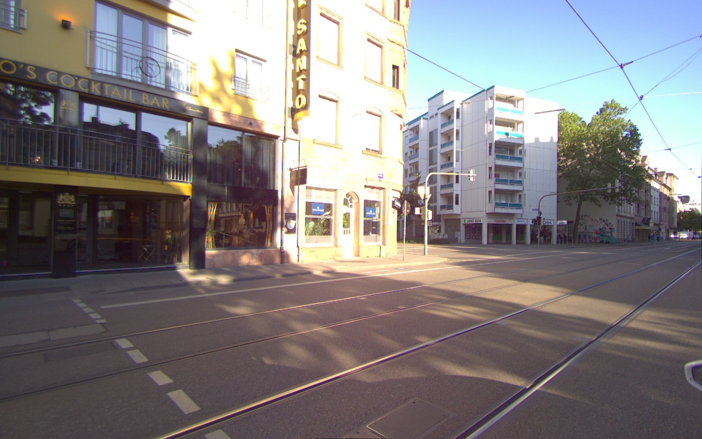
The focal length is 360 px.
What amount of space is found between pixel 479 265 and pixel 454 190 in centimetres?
3495

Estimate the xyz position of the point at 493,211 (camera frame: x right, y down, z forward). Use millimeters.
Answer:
(17317, -1262, 44636)

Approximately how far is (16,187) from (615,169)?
6024 cm

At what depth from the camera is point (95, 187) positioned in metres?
11.2

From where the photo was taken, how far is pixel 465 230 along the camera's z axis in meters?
48.4

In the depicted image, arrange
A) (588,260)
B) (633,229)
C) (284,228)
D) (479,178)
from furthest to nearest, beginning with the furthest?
(633,229) > (479,178) > (588,260) > (284,228)

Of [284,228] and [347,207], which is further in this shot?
[347,207]

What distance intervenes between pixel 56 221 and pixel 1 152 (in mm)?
2034

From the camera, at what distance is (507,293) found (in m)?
8.28

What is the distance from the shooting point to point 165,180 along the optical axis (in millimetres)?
11295

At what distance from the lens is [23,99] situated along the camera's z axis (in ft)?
31.2

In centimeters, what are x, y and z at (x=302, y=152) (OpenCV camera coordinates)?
(-215, -283, 1528)

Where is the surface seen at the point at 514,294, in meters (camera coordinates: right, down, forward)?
(3.69, 1.58, 8.23)

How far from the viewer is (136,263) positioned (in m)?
11.2

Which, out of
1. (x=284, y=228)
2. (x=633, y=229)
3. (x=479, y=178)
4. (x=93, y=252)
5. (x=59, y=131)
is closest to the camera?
(x=59, y=131)

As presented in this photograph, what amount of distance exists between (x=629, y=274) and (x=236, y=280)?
13.0 meters

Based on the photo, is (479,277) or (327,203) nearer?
(479,277)

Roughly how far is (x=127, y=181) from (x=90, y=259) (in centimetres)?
350

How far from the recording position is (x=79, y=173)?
958cm

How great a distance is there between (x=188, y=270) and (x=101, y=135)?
15.0 feet

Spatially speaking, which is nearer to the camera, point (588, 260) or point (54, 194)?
point (54, 194)

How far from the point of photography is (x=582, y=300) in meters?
7.59

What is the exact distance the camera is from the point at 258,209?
621 inches
